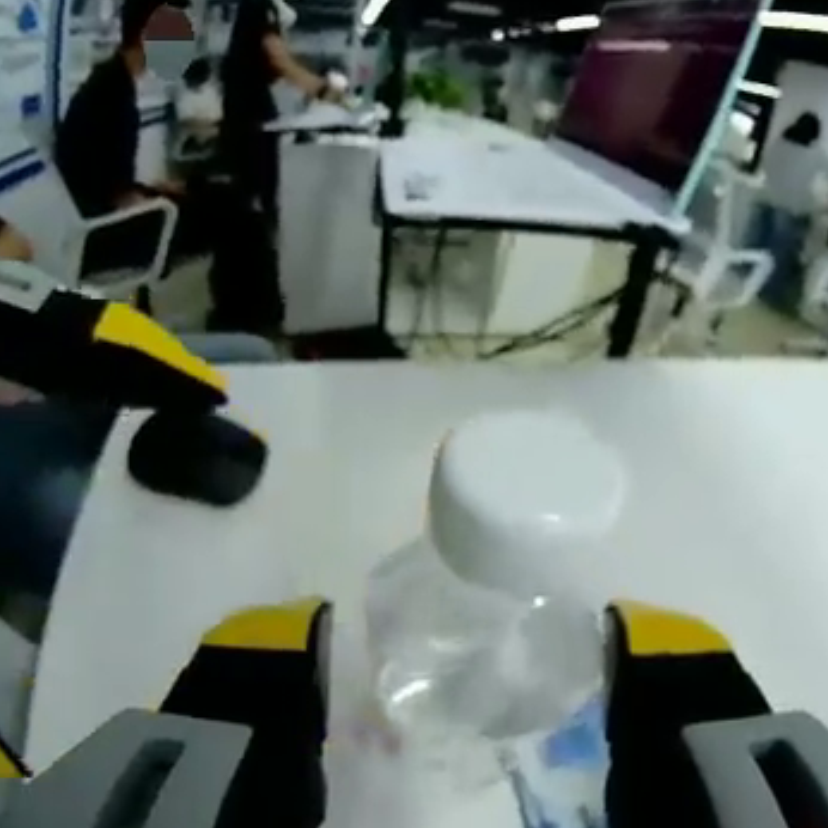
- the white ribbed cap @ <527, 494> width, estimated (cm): 3
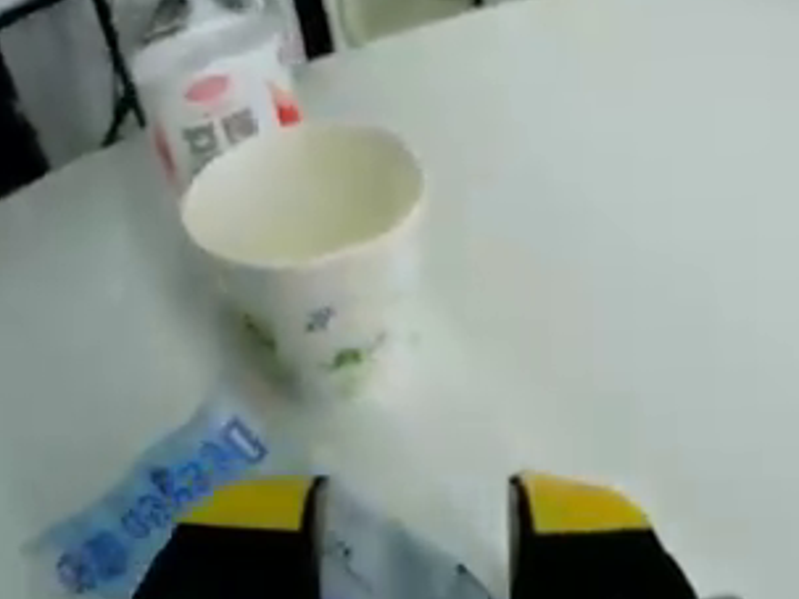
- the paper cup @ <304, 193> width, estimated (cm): 6
